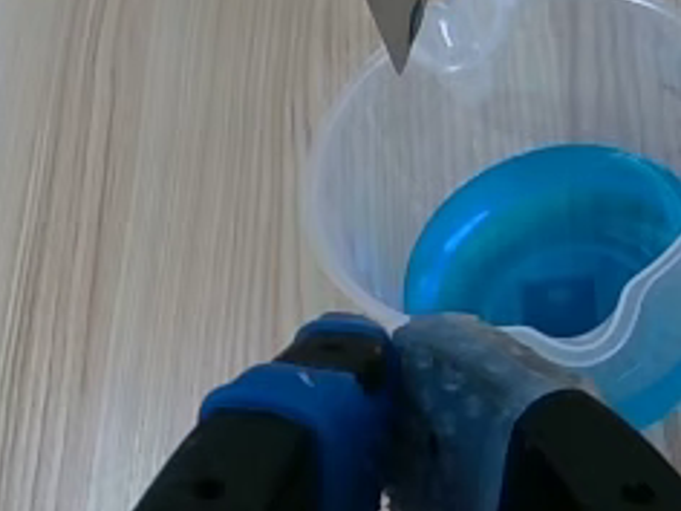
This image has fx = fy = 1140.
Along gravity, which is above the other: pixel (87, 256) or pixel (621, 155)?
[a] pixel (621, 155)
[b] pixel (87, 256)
a
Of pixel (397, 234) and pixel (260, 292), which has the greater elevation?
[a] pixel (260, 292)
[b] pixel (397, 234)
b
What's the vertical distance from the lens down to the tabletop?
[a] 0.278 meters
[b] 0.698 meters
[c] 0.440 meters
a
